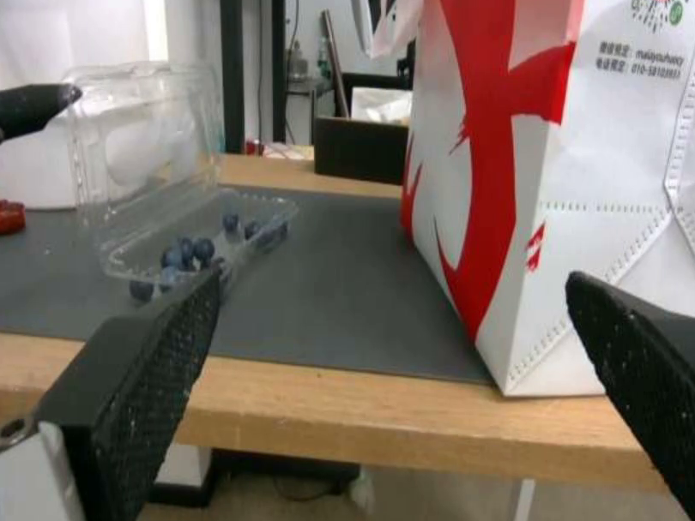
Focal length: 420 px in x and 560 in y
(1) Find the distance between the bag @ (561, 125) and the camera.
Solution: Relative to the camera, the bag @ (561, 125) sits at a depth of 8.5 in.
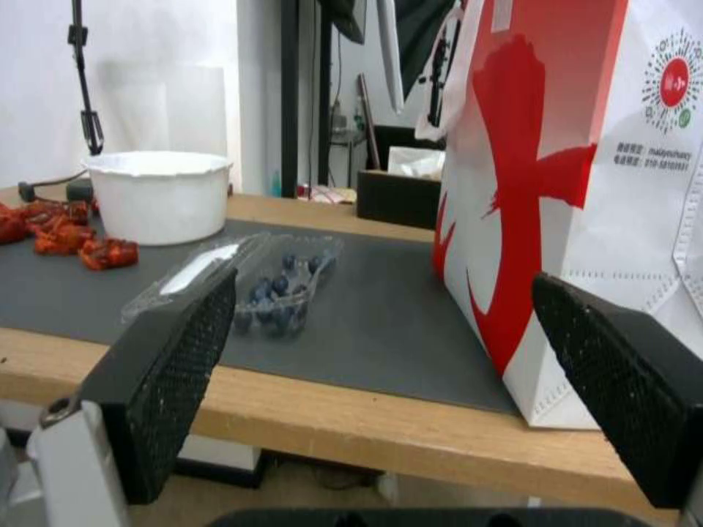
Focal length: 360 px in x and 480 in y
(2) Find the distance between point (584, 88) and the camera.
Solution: Relative to the camera, point (584, 88) sits at a depth of 8.6 in.
